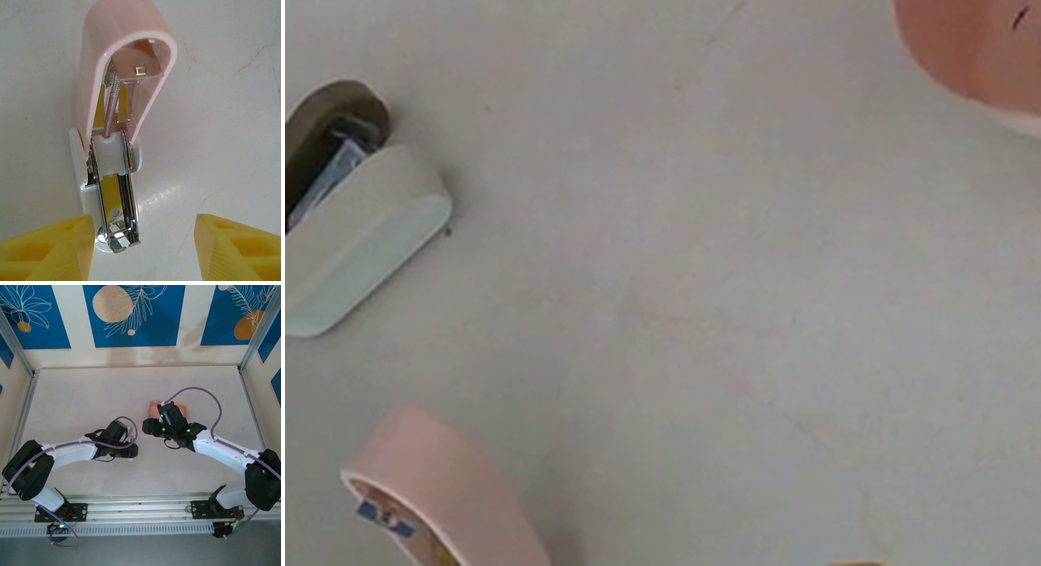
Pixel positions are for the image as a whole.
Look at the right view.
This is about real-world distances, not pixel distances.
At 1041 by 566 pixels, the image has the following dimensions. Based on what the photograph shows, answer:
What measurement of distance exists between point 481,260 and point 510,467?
49 mm

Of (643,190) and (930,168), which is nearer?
(930,168)

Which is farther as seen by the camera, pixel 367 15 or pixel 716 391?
pixel 367 15

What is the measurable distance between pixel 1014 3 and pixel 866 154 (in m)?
0.040

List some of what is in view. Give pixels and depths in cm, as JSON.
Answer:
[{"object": "pink tray", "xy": [975, 29], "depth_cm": 21.6}, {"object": "brown-and-white stapler", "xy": [319, 221], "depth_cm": 25.2}]

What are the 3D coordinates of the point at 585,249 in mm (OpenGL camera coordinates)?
(-18, 8, -251)

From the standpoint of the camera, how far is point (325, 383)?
0.276 metres

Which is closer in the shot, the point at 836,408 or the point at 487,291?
the point at 836,408

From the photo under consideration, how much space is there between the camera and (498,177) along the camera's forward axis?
0.863 ft

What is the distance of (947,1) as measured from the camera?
0.661 ft

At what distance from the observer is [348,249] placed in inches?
9.82

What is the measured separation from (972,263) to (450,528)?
0.110 meters

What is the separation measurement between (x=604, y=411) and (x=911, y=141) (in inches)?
3.39

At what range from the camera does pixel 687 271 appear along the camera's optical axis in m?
0.240

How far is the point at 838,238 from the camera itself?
22.8 cm

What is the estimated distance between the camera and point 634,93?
0.824 feet

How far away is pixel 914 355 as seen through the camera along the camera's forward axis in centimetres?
21.9

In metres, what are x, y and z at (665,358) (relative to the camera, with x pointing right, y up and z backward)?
(0.000, -0.016, -0.239)
